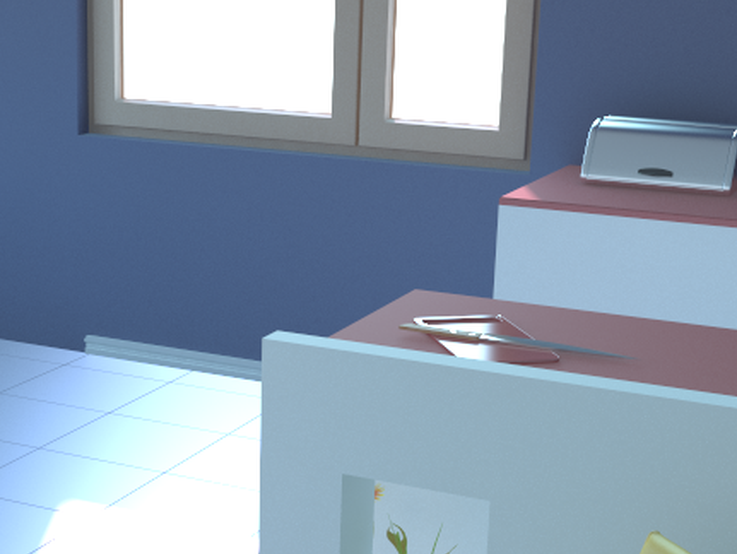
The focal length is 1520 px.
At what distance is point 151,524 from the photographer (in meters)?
3.52

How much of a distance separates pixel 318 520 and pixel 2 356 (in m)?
2.92

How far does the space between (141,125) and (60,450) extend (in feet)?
3.93

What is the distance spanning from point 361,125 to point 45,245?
1181mm

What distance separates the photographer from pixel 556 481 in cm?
199

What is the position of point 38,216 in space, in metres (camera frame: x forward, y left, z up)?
(4.89, 1.07, 0.20)

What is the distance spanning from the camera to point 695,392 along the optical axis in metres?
1.94

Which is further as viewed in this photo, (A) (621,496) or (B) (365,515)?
(B) (365,515)

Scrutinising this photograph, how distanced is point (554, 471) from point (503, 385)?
0.43ft

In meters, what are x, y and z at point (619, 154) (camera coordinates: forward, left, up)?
(3.82, -0.62, 0.30)

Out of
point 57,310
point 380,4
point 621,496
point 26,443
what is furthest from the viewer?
point 57,310

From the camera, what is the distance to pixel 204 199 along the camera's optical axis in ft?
15.2

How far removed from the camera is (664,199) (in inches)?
145

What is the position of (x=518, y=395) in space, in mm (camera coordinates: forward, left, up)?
(1992, -195, -156)

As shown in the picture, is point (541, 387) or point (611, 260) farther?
point (611, 260)

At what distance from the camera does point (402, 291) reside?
4444 millimetres

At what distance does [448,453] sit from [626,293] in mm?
1609

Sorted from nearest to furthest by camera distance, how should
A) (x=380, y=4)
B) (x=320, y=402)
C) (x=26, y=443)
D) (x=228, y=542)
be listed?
(x=320, y=402), (x=228, y=542), (x=26, y=443), (x=380, y=4)

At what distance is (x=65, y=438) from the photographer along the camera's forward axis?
161 inches

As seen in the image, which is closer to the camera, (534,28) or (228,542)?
(228,542)

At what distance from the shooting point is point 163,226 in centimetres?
472

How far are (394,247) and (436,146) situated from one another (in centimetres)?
32

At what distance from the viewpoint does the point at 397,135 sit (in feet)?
14.5
